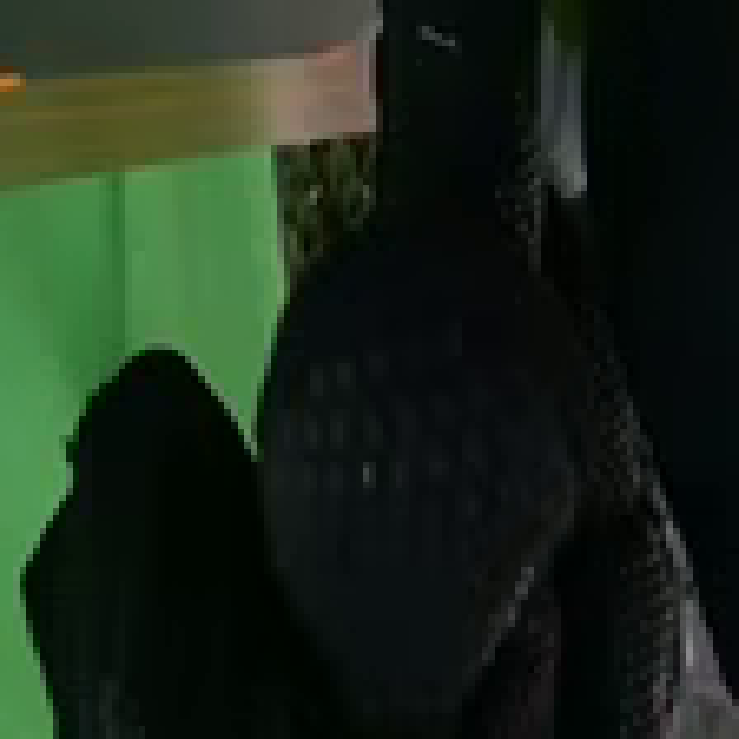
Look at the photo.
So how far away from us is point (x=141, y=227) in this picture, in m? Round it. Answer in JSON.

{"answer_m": 1.28}

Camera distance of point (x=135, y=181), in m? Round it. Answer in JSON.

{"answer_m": 1.27}

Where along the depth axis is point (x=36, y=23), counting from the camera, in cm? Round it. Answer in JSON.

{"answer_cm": 23}

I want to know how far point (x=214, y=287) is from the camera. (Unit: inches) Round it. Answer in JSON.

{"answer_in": 54}

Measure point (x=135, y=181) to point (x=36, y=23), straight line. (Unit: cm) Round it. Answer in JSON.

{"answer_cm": 109}

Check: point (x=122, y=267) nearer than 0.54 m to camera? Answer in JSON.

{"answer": false}

